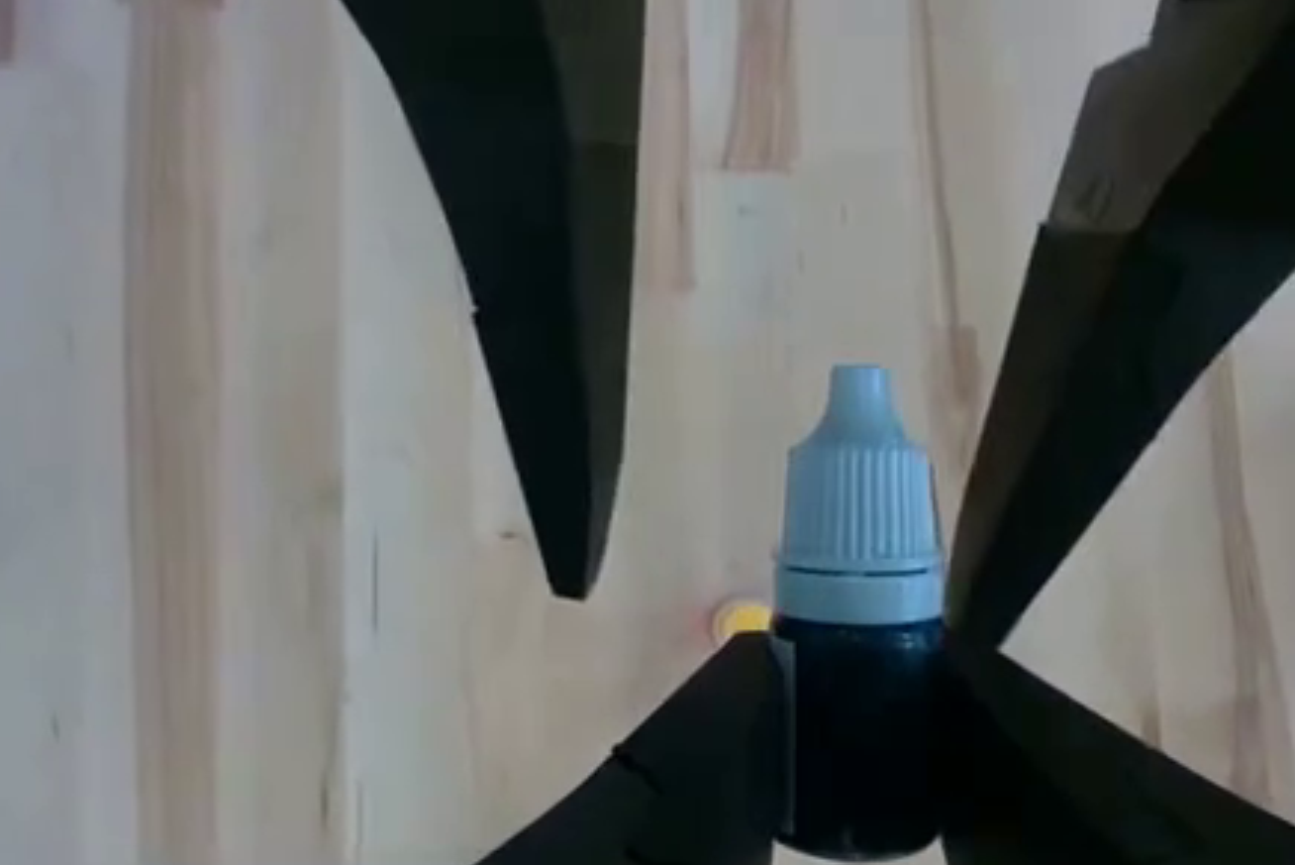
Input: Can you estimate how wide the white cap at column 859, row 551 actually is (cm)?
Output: 1.4 centimeters
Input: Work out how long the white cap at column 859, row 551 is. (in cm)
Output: 2.6 centimeters
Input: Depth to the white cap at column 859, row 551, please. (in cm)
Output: 9.3 centimeters
